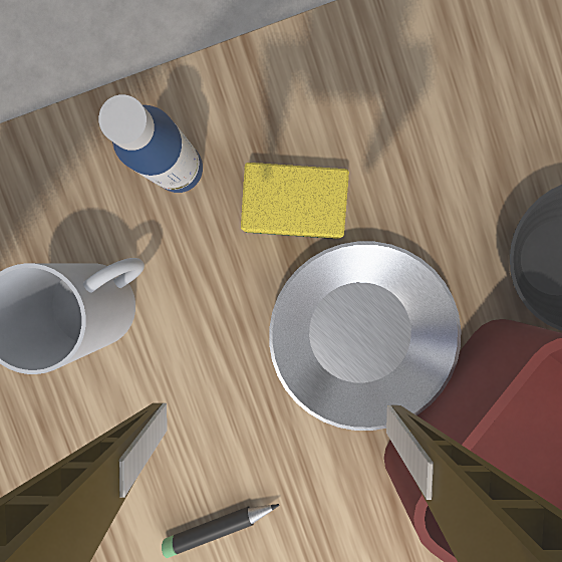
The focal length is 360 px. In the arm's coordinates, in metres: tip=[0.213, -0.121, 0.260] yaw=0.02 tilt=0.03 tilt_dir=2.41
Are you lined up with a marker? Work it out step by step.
Marker: at (214, 529)
Spot straight below the gripper: (283, 319)
Offset right in the picture ≈ -0.063 m
Offset up in the picture ≈ -0.200 m
Picture right, in the arm's axes = (cos(yaw), sin(yaw)) = (cos(0.02), sin(0.02)) = (1.000, 0.020)
Picture up, in the arm's axes = (-sin(yaw), cos(yaw)) = (-0.020, 1.000)
Move = offset right * picture right + offset up * picture up = -0.063 * (1.000, 0.020) + (-0.200) * (-0.020, 1.000) = (-0.059, -0.201) m
Target = tip + move = (0.213, -0.121) + (-0.059, -0.201) = (0.154, -0.322) m
Length of the move = sqrt((-0.059)^2 + (-0.201)^2) = 0.209 m
Lined up (within 0.02 m)? 0.209 >= 0.02, so no
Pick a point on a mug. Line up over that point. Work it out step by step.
Mug: at (55, 312)
Spot straight below the gripper: (283, 319)
Offset right in the picture ≈ -0.217 m
Offset up in the picture ≈ 0.001 m
Picture right, in the arm's axes = (cos(yaw), sin(yaw)) = (cos(0.02), sin(0.02)) = (1.000, 0.020)
Picture up, in the arm's axes = (-sin(yaw), cos(yaw)) = (-0.020, 1.000)
Move = offset right * picture right + offset up * picture up = -0.217 * (1.000, 0.020) + 0.001 * (-0.020, 1.000) = (-0.217, -0.003) m
Target = tip + move = (0.213, -0.121) + (-0.217, -0.003) = (-0.004, -0.124) m
Length of the move = sqrt((-0.217)^2 + (-0.003)^2) = 0.217 m
Lined up already (within 0.02 m)? 0.217 >= 0.02, so no
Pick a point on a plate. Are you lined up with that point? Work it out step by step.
Plate: at (364, 334)
Spot straight below the gripper: (283, 319)
Offset right in the picture ≈ 0.076 m
Offset up in the picture ≈ -0.016 m
Picture right, in the arm's axes = (cos(yaw), sin(yaw)) = (cos(0.02), sin(0.02)) = (1.000, 0.020)
Picture up, in the arm's axes = (-sin(yaw), cos(yaw)) = (-0.020, 1.000)
Move = offset right * picture right + offset up * picture up = 0.076 * (1.000, 0.020) + (-0.016) * (-0.020, 1.000) = (0.076, -0.014) m
Target = tip + move = (0.213, -0.121) + (0.076, -0.014) = (0.289, -0.135) m
Length of the move = sqrt(0.076^2 + (-0.014)^2) = 0.077 m
Lined up (within 0.02 m)? 0.077 >= 0.02, so no
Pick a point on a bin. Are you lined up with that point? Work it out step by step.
Bin: at (480, 401)
Spot straight below the gripper: (283, 319)
Offset right in the picture ≈ 0.150 m
Offset up in the picture ≈ -0.053 m
Picture right, in the arm's axes = (cos(yaw), sin(yaw)) = (cos(0.02), sin(0.02)) = (1.000, 0.020)
Picture up, in the arm's axes = (-sin(yaw), cos(yaw)) = (-0.020, 1.000)
Move = offset right * picture right + offset up * picture up = 0.150 * (1.000, 0.020) + (-0.053) * (-0.020, 1.000) = (0.151, -0.050) m
Target = tip + move = (0.213, -0.121) + (0.151, -0.050) = (0.364, -0.171) m
Length of the move = sqrt(0.151^2 + (-0.050)^2) = 0.159 m
Lined up (within 0.02 m)? 0.159 >= 0.02, so no
